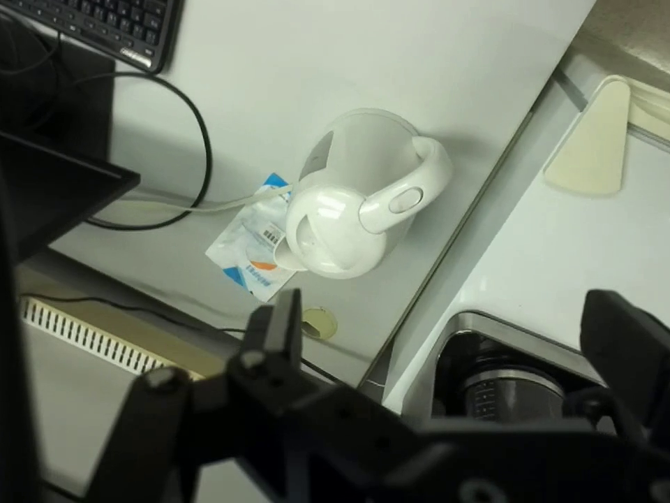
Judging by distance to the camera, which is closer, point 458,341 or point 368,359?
point 458,341

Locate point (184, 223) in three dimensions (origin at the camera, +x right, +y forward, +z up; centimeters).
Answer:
(-25.8, 88.5, 4.7)

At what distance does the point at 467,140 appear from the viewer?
70.2 centimetres

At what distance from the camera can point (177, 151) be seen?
0.822 metres

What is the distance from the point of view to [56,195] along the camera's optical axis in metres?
0.559

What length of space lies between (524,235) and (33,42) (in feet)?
2.497

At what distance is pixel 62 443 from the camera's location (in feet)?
2.254

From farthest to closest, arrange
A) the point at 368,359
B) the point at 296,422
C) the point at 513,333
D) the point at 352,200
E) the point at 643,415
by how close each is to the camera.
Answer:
the point at 368,359
the point at 513,333
the point at 352,200
the point at 643,415
the point at 296,422

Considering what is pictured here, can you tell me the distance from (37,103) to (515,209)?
29.55 inches

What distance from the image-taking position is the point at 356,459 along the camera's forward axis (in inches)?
3.22

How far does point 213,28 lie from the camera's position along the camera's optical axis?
0.716 meters

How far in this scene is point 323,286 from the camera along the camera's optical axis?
0.874 m

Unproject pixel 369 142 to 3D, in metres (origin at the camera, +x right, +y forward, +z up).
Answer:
(0.040, 0.597, 0.127)

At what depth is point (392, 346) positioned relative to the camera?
0.907 meters

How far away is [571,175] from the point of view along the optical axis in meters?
0.543

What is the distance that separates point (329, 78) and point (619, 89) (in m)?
0.365

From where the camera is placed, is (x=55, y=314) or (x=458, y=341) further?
(x=55, y=314)

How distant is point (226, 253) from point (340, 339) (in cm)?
25.3

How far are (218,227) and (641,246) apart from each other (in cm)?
62.2

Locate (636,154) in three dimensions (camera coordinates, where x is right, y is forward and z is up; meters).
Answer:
(0.312, 0.523, 0.100)

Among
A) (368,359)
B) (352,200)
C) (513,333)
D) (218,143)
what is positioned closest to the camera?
(352,200)

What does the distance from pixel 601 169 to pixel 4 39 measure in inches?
33.86

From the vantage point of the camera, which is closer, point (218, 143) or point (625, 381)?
point (625, 381)
